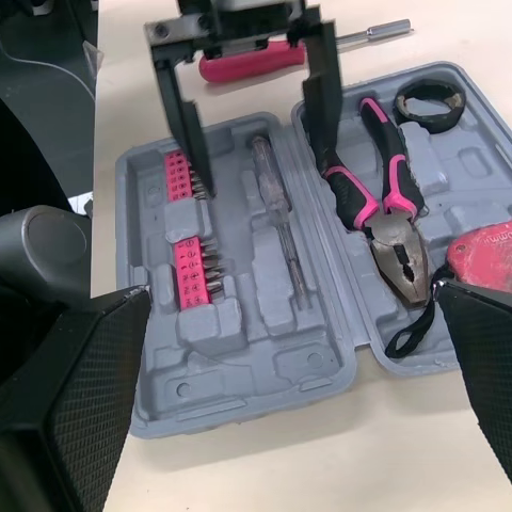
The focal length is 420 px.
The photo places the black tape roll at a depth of 0.283 m.
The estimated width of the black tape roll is 0.043 m.
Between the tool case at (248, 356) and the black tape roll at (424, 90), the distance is 0.214 m.
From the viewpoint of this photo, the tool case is 0.216 m away.
